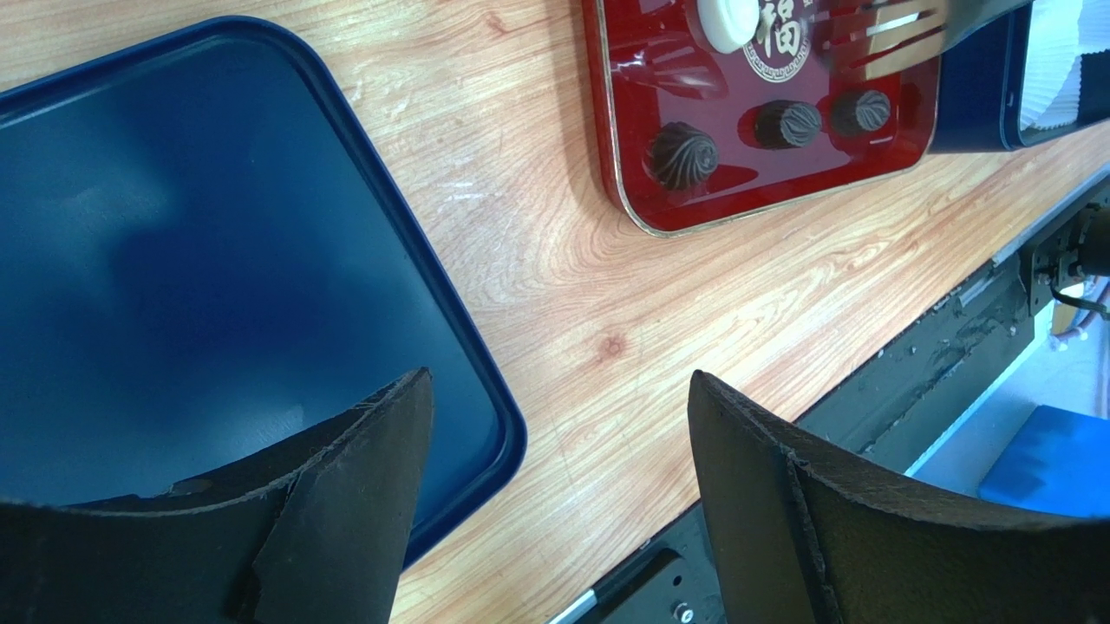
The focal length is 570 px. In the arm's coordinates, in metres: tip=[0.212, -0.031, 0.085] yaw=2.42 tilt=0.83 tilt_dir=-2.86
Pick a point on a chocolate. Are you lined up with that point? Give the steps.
Chocolate: at (684, 157)
Going straight down, the gripper lands at: (455, 330)
Offset right in the picture ~ 0.102 m
Offset up in the picture ~ 0.069 m
Picture right, in the arm's axes = (cos(yaw), sin(yaw)) = (cos(2.42), sin(2.42)) = (-0.751, 0.661)
Picture up, in the arm's axes = (-sin(yaw), cos(yaw)) = (-0.661, -0.751)
Move = offset right * picture right + offset up * picture up = 0.102 * (-0.751, 0.661) + 0.069 * (-0.661, -0.751) = (-0.122, 0.016) m
New position = tip + move = (0.212, -0.031) + (-0.122, 0.016) = (0.090, -0.015) m
Length of the move = sqrt((-0.122)**2 + 0.016**2) = 0.123 m
Lined up (within 0.02 m)? 0.123 >= 0.02, so no
